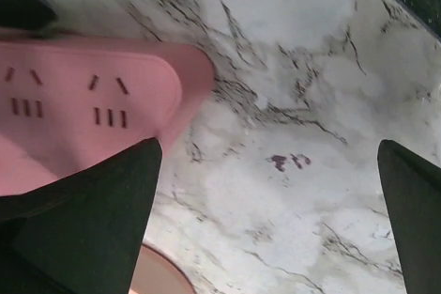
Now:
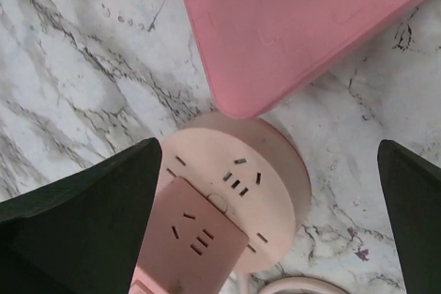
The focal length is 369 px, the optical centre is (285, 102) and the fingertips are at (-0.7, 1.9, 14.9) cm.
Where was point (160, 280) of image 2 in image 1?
out of view
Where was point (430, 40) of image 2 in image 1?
[215, 150]
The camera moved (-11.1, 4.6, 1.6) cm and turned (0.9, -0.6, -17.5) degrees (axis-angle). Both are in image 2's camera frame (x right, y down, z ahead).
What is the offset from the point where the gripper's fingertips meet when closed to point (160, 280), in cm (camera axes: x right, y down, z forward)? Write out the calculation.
Same point in image 1: out of view, so can't triangulate
Estimated depth ≈ 17.9 cm
Right of the camera = (x - centre x) * depth / focal length = (160 - 285) * 17.9 / 369 = -6.1 cm
Down from the camera = (y - centre y) * depth / focal length = (280 - 102) * 17.9 / 369 = 8.6 cm
From the fingertips = (right, down, depth) - fingertips = (-6.1, 8.6, 17.9) - (-0.7, 1.9, 14.9) = (-5.4, 6.7, 3.0) cm
If I closed now, would that point be between the fingertips? no
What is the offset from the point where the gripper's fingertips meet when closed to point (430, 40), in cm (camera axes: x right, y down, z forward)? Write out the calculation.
Same point in image 1: (215, 150)
Lens distortion: small
Corrected for the turn = (215, 150) rotated by (-0.9, 0.6, 17.5) degrees = (207, 133)
Parallax in x = 207 - 430 = -223 px
Pixels from centre = 207 - 285 = -78 px
Depth = (focal length * move right - pixels from centre * move ahead) / parallax = (369 * (-11.1) - (-78) * 1.6) / (-223) = (-4095.9 - (-124.8)) / (-223) = -3971.1 / (-223) = 17.8 cm
Right of the camera = (x - centre x) * depth / focal length = (430 - 285) * 17.8 / 369 = 7.0 cm
Down from the camera = (y - centre y) * depth / focal length = (40 - 102) * 17.8 / 369 = -3.0 cm
From the fingertips = (right, down, depth) - fingertips = (7.0, -3.0, 17.8) - (-0.7, 1.9, 14.9) = (7.7, -4.9, 2.9) cm
If I closed now, would that point be between the fingertips? no
